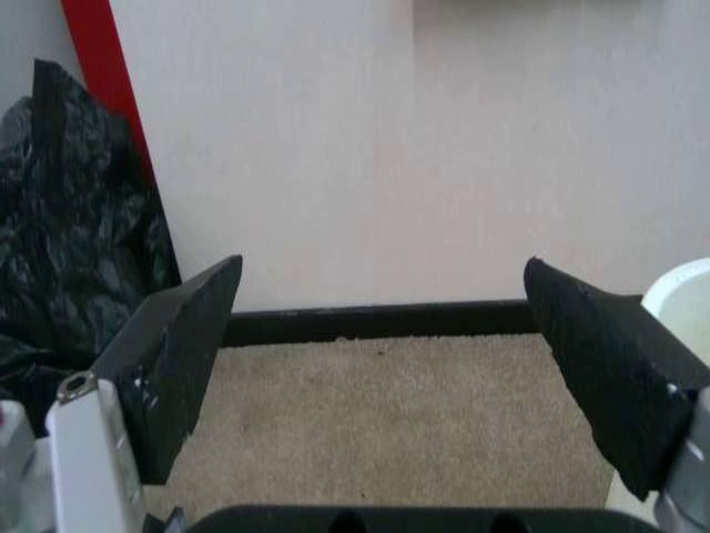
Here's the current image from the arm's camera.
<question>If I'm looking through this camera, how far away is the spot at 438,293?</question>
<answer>610 millimeters, roughly.</answer>
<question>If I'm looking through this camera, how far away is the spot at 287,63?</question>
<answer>475 millimeters, roughly.</answer>
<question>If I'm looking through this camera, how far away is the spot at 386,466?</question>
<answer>475 millimeters, roughly.</answer>
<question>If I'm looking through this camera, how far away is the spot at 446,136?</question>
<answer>507 millimeters, roughly.</answer>
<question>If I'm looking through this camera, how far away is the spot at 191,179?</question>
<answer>540 millimeters, roughly.</answer>
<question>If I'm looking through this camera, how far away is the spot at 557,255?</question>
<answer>575 millimeters, roughly.</answer>
